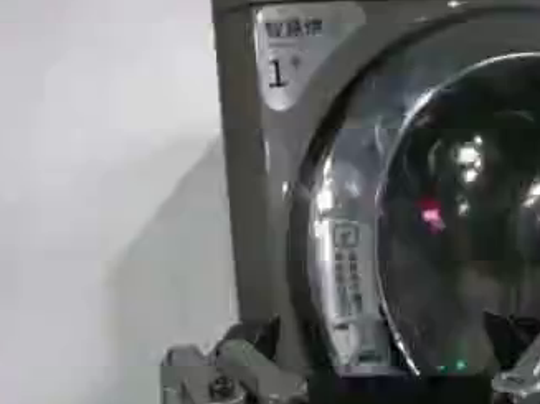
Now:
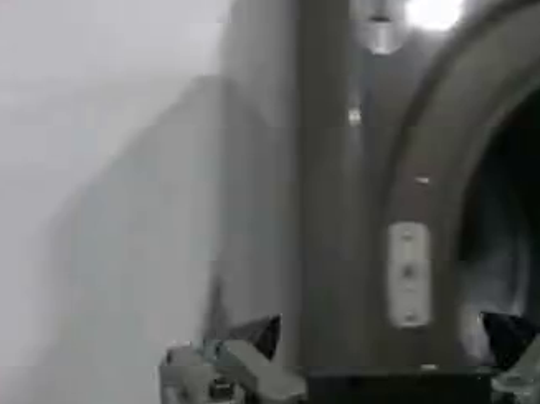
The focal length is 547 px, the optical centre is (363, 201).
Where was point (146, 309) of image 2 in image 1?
[189, 339]
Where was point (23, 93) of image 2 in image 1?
[76, 170]
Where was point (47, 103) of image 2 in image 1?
[94, 175]
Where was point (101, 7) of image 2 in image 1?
[130, 91]
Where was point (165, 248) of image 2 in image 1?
[201, 285]
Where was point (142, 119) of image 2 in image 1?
[172, 178]
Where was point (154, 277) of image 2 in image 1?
[193, 311]
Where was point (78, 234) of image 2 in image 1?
[128, 281]
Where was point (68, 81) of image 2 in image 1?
[110, 155]
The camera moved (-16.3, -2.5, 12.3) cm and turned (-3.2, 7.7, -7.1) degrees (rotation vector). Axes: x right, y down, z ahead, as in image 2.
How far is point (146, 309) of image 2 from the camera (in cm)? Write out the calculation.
Same point in image 1: (189, 339)
Lens distortion: small
Without the rotation = (189, 339) rotated by (3.2, -7.7, 7.1) degrees = (92, 286)
Shift in x = 92 - 146 = -54 px
Pixels from centre = 92 - 363 = -271 px
Depth = (focal length · move right - pixels from centre · move ahead) / shift = (547 · (-16.3) - (-271) · 12.3) / (-54) = (-8916.1 - (-3333.3)) / (-54) = -5582.8 / (-54) = 103.4 cm
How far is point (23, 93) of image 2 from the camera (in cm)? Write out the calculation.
Same point in image 1: (76, 170)
Lens distortion: small
Without the rotation = (76, 170) rotated by (3.2, -7.7, 7.1) degrees = (-19, 92)
Shift in x = -19 - 23 = -42 px
Pixels from centre = -19 - 363 = -382 px
Depth = (focal length · move right - pixels from centre · move ahead) / shift = (547 · (-16.3) - (-382) · 12.3) / (-42) = (-8916.1 - (-4698.6)) / (-42) = -4217.5 / (-42) = 100.4 cm
